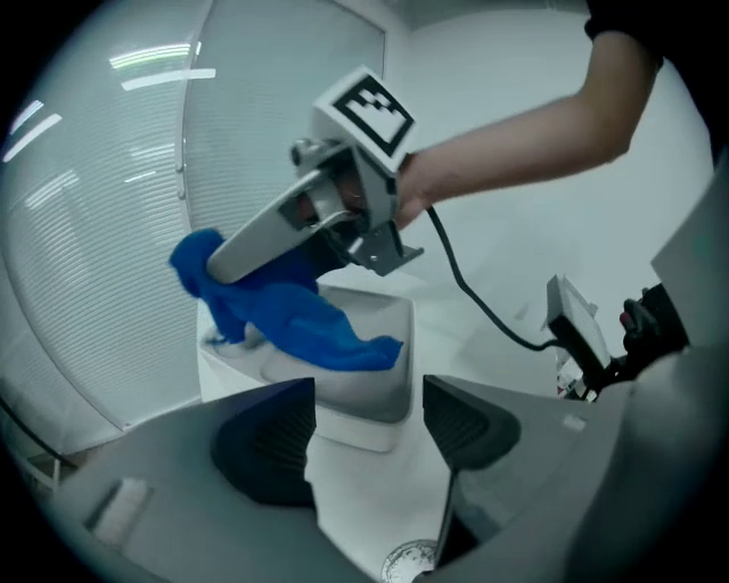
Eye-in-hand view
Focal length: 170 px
Is it the point at (394, 371) or the point at (247, 298) that's closer to the camera?
point at (247, 298)
So how far away from us is the point at (236, 315) in this picture, in millimetres?
131
camera to the point at (278, 276) distance pls
[millimetres]
137
distance camera the point at (228, 298)
[millimetres]
121
Depth reading at the point at (373, 182), in millimetres?
115
what is distance of the point at (218, 302) to the camera
[millimetres]
121
